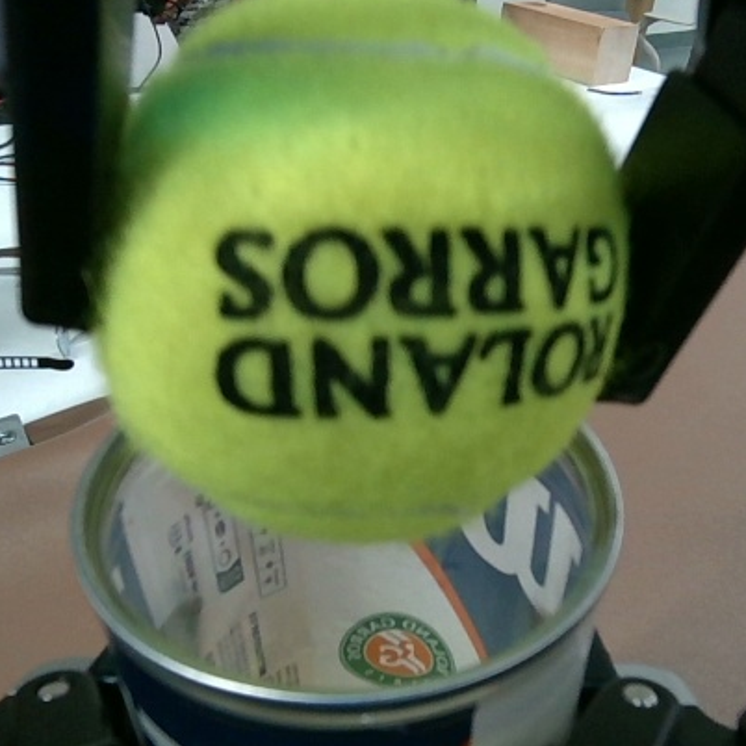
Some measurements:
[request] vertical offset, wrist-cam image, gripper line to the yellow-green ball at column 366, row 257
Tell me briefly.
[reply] 0.081 meters up in the tool frame.
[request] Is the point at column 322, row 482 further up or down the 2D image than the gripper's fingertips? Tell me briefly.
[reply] The point at column 322, row 482 is further up in the 2D image.
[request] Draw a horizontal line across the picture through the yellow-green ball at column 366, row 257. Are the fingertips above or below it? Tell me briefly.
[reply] In the picture, the fingertips are below the yellow-green ball at column 366, row 257.
